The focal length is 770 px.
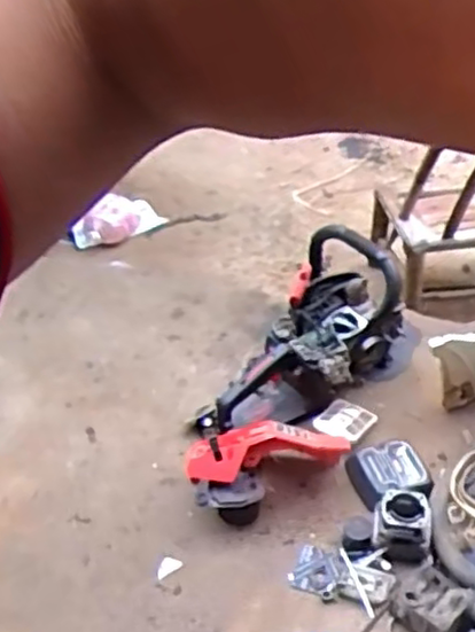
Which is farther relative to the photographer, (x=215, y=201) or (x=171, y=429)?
(x=215, y=201)

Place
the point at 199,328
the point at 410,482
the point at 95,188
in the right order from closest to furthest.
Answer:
the point at 95,188, the point at 410,482, the point at 199,328

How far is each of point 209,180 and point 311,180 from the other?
30.8 cm

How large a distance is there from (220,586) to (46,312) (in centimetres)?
73.8

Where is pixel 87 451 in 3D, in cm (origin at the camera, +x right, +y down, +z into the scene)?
(-25.1, 22.9, 130.2)

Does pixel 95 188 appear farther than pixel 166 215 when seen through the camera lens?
No

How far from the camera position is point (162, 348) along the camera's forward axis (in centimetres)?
149.2

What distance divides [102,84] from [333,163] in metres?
2.146

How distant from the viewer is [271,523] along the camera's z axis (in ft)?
3.778

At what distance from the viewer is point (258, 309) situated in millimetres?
1560

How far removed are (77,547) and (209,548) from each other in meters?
0.196

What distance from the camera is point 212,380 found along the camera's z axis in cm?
142.3

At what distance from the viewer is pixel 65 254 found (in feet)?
6.259

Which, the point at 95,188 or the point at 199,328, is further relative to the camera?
the point at 199,328

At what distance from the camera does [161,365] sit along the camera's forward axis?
4.770 ft

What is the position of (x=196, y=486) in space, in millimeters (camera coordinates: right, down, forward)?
(-65, 271, 1209)

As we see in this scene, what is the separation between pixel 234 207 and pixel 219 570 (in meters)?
1.232

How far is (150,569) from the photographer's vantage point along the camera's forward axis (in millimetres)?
1115

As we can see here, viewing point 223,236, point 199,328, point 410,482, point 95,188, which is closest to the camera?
point 95,188

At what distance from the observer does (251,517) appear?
44.76 inches

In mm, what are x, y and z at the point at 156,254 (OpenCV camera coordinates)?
(-201, -153, 1980)

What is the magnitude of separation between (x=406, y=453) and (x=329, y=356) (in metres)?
0.204

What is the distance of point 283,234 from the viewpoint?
6.694ft
